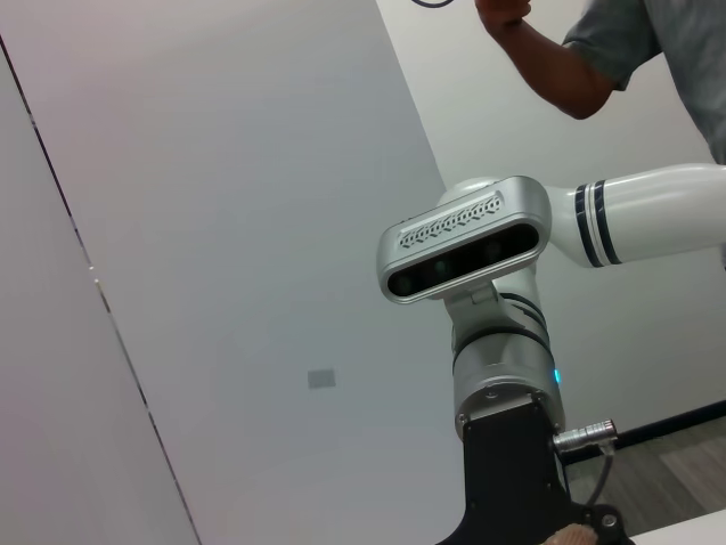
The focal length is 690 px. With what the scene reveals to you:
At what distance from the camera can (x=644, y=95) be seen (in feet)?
7.605

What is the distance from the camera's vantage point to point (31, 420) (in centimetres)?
63.8

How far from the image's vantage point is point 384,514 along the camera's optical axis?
790 mm

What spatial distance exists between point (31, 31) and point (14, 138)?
4.65 inches

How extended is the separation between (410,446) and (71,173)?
0.479 meters

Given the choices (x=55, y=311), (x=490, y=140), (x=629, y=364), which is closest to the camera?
(x=55, y=311)

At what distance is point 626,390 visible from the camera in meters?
2.743

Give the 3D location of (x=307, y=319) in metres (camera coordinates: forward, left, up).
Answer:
(0.768, 0.062, -0.053)

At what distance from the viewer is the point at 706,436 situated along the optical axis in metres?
2.739

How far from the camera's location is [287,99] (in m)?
0.745

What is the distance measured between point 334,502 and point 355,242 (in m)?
0.296

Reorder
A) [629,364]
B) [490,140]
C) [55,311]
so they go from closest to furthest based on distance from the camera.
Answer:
[55,311] → [490,140] → [629,364]

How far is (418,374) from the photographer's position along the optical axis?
30.38 inches

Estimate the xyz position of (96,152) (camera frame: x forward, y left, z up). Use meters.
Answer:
(0.756, 0.289, 0.131)

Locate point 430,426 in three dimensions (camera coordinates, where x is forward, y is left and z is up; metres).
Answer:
(0.777, -0.075, -0.173)

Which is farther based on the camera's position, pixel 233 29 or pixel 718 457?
pixel 718 457

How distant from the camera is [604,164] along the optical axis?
2.327 metres

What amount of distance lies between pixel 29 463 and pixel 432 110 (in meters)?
1.897

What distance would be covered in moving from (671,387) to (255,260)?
7.967 feet

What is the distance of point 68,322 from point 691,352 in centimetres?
256.0

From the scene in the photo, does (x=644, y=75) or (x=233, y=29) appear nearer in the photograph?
(x=233, y=29)

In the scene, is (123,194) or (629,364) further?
(629,364)

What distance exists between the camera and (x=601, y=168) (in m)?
2.327
